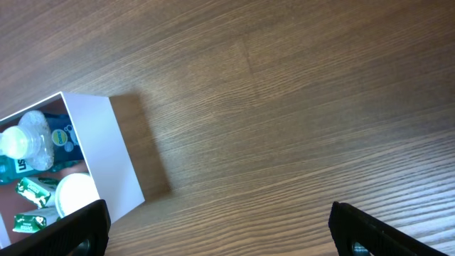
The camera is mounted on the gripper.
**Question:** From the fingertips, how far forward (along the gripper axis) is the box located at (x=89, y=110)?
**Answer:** about 24.5 centimetres

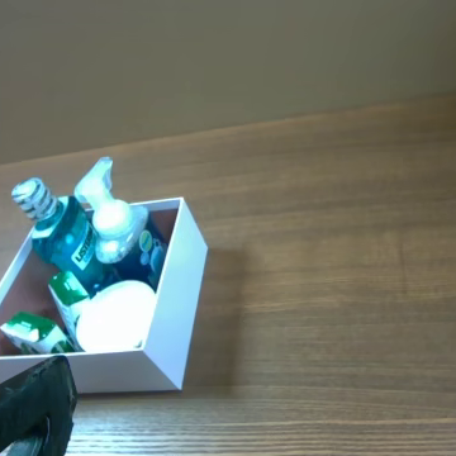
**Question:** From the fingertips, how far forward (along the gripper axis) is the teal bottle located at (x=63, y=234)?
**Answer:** about 30.6 centimetres

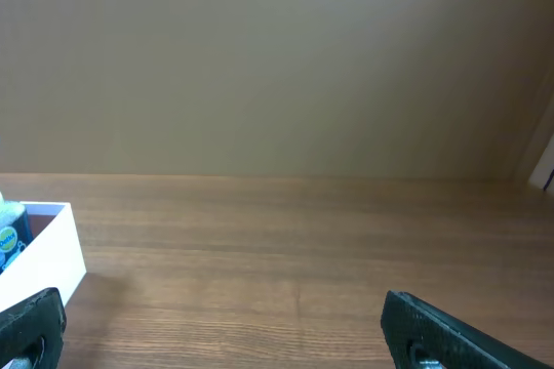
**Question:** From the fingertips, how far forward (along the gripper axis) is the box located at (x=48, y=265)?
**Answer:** about 17.5 centimetres

